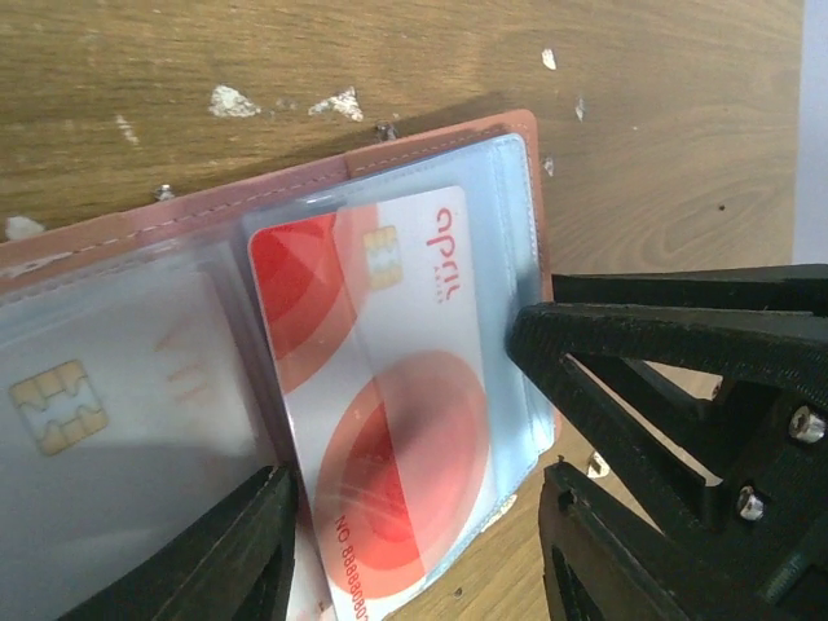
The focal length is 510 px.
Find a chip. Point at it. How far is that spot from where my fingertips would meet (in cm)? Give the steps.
Where the fingertips would meet: pixel (416, 497), depth: about 9.5 cm
Chip: pixel (57, 408), depth: about 7.4 cm
Forward = object depth - fingertip depth = 7.4 - 9.5 = -2.1 cm
Right of the fingertips: about -5.3 cm
Down from the fingertips: about -2.1 cm
Total distance = sqrt(forward^2 + right^2 + down^2) = sqrt((-2.1)^2 + (-5.3)^2 + (-2.1)^2) = 6.1 cm
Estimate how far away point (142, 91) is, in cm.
7.9
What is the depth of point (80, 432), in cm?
7.6
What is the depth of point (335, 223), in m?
0.090
